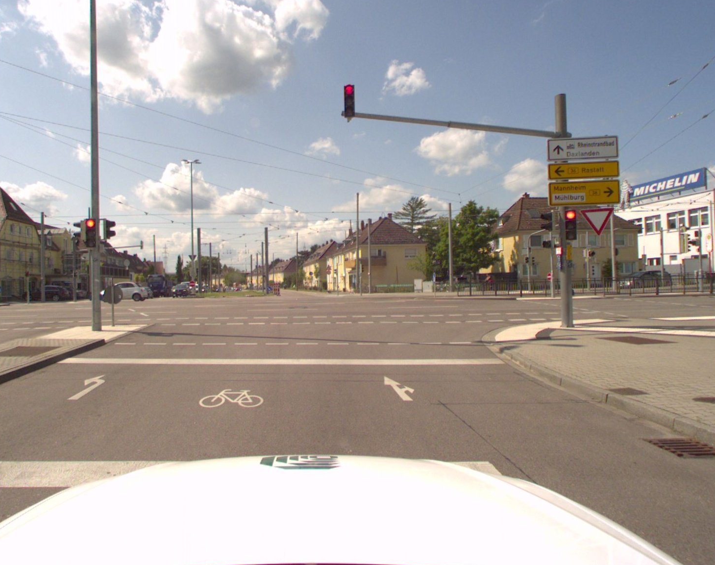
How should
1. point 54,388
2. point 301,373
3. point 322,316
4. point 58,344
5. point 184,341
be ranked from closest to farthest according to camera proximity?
point 54,388 → point 301,373 → point 58,344 → point 184,341 → point 322,316

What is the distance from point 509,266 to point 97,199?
46.5 metres

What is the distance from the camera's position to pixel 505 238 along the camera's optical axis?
176 ft

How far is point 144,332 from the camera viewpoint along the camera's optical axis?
12.3m

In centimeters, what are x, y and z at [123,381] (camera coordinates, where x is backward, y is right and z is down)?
(-658, -345, 144)

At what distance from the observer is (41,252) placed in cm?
4394

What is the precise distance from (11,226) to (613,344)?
57.2m

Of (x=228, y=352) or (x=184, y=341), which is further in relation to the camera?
(x=184, y=341)

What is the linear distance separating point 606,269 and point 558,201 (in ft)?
144

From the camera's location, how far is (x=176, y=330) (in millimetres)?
13040

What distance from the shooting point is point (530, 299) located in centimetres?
2539

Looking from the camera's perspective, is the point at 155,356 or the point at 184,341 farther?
the point at 184,341

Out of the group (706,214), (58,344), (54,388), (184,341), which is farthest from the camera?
(706,214)

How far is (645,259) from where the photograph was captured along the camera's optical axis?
57505 mm

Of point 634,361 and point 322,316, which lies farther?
point 322,316

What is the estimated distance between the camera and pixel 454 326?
14.6 m

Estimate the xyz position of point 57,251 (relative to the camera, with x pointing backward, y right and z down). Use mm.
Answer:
(-57104, -39295, -3994)

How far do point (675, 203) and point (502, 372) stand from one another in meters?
63.8

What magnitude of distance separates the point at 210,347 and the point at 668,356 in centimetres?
840

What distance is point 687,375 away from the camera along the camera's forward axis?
7174 mm

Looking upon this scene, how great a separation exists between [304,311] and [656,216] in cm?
5972

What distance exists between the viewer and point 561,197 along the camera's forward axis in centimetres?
1359

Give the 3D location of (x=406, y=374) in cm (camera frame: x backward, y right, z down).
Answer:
(-772, 71, 144)
